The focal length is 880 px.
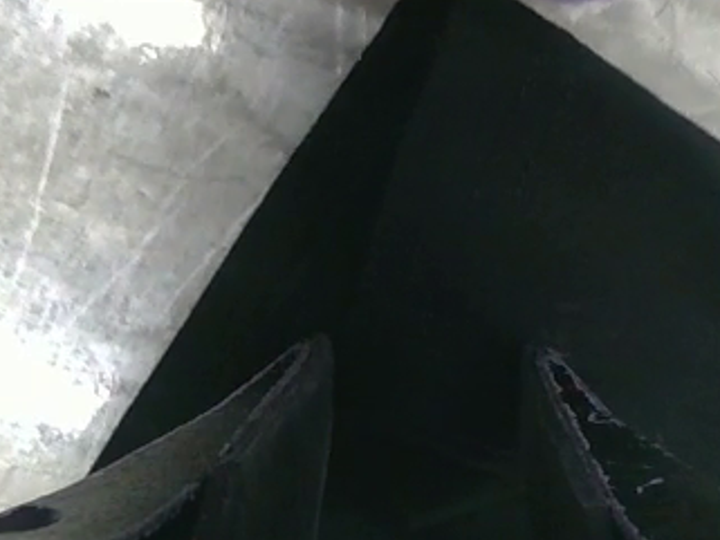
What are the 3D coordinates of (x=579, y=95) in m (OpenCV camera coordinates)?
(0.040, -0.032, 0.155)

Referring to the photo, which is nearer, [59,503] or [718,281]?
[59,503]

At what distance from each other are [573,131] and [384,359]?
5.3cm

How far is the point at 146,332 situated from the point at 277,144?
38mm

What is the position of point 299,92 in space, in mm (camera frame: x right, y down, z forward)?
(-10, -30, 148)

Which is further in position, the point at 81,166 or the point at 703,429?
the point at 703,429

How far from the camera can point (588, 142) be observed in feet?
0.513

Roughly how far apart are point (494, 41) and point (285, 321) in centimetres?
6.1

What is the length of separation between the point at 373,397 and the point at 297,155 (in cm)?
4.5

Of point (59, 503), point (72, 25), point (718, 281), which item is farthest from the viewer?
point (718, 281)

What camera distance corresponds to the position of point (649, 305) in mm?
162

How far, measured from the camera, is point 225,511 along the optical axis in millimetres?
89

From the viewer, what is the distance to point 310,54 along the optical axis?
0.147 metres

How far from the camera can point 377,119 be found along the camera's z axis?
0.151 metres

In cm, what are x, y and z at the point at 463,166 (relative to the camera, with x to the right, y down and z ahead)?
(1.8, -1.8, 15.4)

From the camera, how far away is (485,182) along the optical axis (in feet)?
0.509

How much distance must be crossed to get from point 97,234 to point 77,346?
0.019m

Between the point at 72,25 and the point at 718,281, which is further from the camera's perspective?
the point at 718,281

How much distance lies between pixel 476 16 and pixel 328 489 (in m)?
0.088

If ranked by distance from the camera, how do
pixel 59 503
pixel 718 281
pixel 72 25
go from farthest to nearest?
pixel 718 281 > pixel 72 25 > pixel 59 503

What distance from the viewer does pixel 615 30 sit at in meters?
0.152

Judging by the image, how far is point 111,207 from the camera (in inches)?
5.82

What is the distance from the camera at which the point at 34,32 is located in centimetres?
14.1
